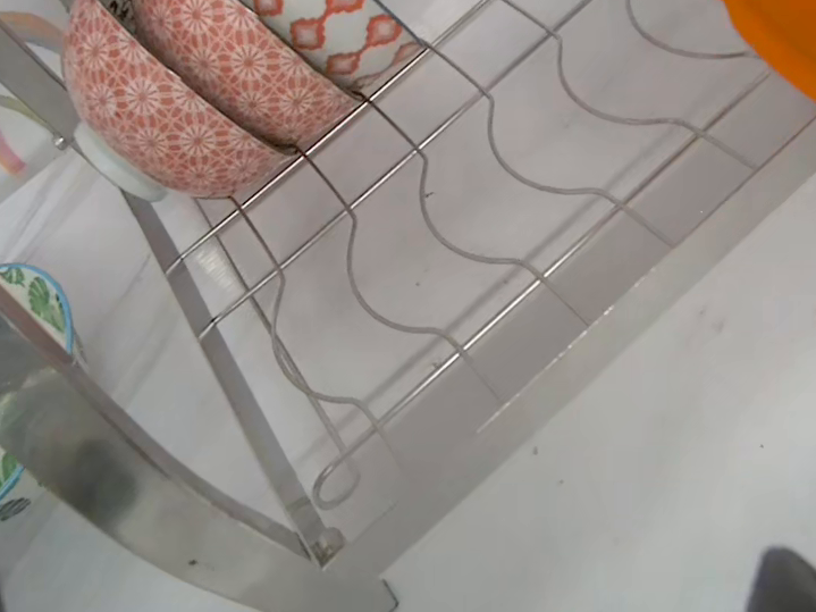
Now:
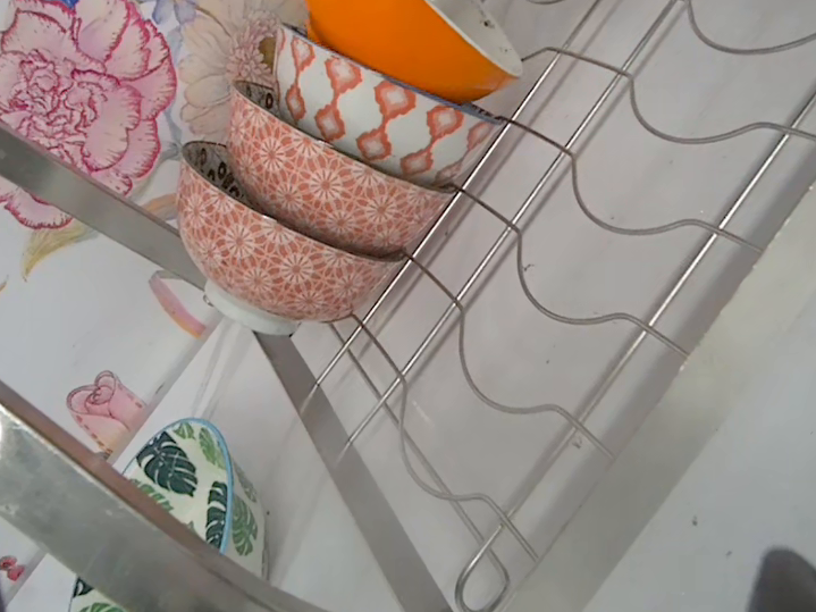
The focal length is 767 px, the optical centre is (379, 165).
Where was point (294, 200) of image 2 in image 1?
[210, 69]
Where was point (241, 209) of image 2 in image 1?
[153, 64]
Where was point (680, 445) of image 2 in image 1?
[565, 391]
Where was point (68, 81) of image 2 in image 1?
out of view
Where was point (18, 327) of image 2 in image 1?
out of view
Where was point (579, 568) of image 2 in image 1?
[456, 483]
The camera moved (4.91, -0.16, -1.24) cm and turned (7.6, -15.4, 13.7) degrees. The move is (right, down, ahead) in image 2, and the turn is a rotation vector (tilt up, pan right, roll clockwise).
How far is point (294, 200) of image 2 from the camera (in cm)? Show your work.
Same point in image 1: (210, 69)
Lens distortion: small
Without the rotation = (210, 69) rotated by (-7.6, 15.4, -13.7) degrees = (412, 189)
Parallax in x = 412 − 294 = 118 px
Pixels from centre = 412 − 379 = 33 px
Depth = (focal length × move right − pixels from centre × move ahead) ÷ parallax = (767 × 4.91 − 33 × (-1.24)) ÷ 118 = (3765.97 − (-40.92)) ÷ 118 = 3806.89 ÷ 118 = 32.3 cm
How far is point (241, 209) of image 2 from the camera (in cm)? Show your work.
Same point in image 1: (153, 64)
Lens distortion: small
Without the rotation = (153, 64) rotated by (-7.6, 15.4, -13.7) degrees = (360, 198)
Parallax in x = 360 − 241 = 119 px
Pixels from centre = 360 − 379 = -19 px
Depth = (focal length × move right − pixels from centre × move ahead) ÷ parallax = (767 × 4.91 − (-19) × (-1.24)) ÷ 119 = (3765.97 − 23.56) ÷ 119 = 3742.41 ÷ 119 = 31.4 cm
